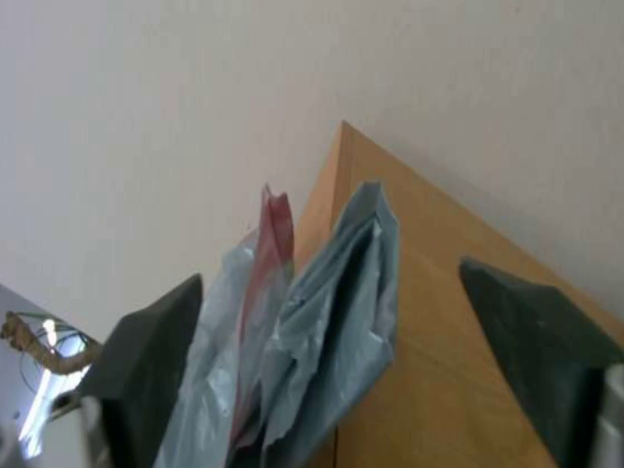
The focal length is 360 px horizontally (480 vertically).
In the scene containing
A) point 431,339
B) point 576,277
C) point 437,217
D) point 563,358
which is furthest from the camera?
point 576,277

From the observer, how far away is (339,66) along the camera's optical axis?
0.378 metres

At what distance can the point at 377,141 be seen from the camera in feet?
1.303

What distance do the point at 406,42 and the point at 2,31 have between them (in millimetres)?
439

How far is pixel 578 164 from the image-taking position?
392 mm

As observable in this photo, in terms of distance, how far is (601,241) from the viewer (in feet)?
1.379

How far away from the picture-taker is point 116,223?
47.3cm

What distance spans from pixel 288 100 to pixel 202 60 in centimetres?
9.7

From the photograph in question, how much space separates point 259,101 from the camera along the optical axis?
0.398m

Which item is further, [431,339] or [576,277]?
[576,277]

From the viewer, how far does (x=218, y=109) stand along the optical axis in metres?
0.406

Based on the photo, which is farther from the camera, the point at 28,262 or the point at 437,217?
the point at 28,262

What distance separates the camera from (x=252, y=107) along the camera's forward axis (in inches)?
15.80

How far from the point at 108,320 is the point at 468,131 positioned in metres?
0.525

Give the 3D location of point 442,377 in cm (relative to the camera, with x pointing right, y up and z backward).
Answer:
(6.6, -5.5, -18.5)

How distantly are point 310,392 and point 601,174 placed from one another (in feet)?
1.395

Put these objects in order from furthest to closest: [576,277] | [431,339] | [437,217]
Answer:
[576,277]
[437,217]
[431,339]

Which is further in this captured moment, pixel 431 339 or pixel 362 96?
pixel 362 96

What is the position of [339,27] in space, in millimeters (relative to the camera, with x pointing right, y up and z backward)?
(27, 153, -366)

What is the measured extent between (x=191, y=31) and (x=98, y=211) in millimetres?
225

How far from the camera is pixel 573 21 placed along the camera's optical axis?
13.64 inches

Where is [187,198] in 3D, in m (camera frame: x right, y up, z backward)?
(-0.154, 0.033, -0.449)

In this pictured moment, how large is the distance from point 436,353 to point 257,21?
298 millimetres
